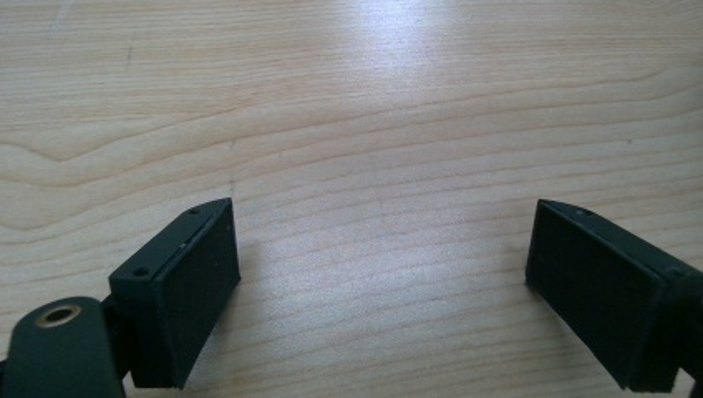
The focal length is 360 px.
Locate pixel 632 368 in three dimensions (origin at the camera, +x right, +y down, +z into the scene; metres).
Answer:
(0.049, 0.030, 0.063)

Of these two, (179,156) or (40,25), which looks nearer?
(179,156)

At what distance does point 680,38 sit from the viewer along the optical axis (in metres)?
0.147

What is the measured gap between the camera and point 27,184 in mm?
114

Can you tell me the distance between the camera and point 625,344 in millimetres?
64

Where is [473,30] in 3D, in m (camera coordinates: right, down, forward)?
(0.051, -0.070, 0.150)

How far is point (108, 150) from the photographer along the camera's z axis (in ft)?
0.395

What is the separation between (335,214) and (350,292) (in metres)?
0.024

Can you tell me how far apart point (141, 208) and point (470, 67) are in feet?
0.415

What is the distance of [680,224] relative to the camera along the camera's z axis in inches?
4.25

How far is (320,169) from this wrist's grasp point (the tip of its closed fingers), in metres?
0.026

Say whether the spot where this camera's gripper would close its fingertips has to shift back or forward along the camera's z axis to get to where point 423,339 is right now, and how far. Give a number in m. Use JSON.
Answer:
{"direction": "back", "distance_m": 0.021}

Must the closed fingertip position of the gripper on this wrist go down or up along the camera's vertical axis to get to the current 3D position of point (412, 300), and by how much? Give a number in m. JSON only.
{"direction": "down", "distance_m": 0.020}

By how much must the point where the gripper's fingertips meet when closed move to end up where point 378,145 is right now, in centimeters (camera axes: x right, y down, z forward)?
(0.0, -2.6, 0.8)

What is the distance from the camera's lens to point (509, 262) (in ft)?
0.335

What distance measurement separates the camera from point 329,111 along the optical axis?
0.421 feet

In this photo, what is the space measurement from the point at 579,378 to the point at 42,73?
0.205 m

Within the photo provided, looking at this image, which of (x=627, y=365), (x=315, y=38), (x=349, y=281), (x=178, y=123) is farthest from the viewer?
(x=315, y=38)

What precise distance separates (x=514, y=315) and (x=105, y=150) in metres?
0.137

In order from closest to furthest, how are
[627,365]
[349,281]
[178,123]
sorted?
[627,365], [349,281], [178,123]

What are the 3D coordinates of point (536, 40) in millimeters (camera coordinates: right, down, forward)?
(76, -65, 147)

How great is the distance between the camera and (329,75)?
0.450 ft

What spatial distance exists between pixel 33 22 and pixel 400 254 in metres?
0.182

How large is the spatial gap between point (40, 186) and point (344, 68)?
110 millimetres

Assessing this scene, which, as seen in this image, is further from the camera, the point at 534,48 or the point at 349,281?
the point at 534,48

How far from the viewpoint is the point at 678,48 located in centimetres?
14.4

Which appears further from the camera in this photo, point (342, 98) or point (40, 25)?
point (40, 25)
